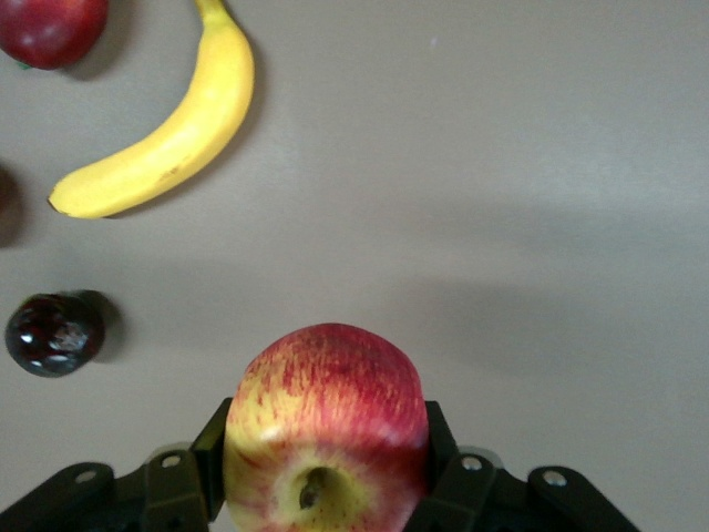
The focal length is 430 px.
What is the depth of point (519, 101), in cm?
31.0
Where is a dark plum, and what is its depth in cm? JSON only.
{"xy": [53, 333], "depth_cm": 29.9}
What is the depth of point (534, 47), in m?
0.302
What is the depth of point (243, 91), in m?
0.288
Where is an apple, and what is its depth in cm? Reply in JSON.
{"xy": [328, 428], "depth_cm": 11.6}
